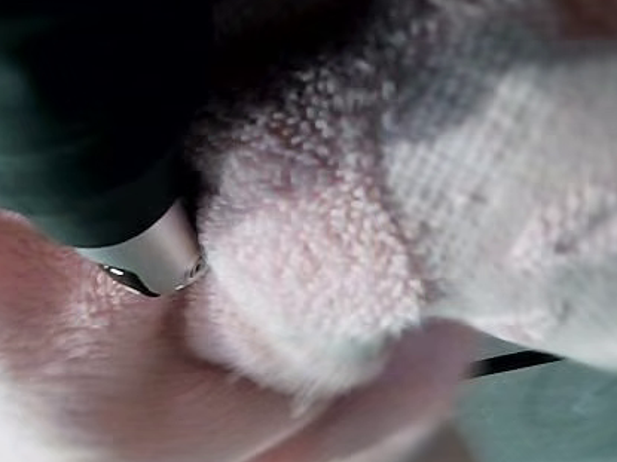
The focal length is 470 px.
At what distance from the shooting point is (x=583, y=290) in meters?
0.09

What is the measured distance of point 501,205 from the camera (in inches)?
3.75

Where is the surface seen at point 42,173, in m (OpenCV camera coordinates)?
(-0.040, -0.009, 0.068)

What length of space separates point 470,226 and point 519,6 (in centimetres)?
4.0

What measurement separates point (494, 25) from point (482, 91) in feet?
0.04

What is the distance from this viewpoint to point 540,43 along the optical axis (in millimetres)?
82

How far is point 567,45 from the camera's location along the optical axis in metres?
0.08

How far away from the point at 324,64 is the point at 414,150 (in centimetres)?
2.4

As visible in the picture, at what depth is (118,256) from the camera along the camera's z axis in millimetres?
80

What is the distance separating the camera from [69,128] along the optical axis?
0.07 metres

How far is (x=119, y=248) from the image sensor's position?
0.08 meters

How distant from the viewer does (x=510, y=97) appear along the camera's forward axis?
84 millimetres

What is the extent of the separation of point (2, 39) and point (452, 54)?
0.07 meters

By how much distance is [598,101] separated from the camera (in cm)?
8.3

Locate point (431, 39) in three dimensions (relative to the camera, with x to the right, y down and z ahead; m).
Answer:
(0.021, -0.033, 0.081)

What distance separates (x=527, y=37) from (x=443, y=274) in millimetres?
46

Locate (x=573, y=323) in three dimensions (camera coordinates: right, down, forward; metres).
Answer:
(0.052, 0.018, 0.097)
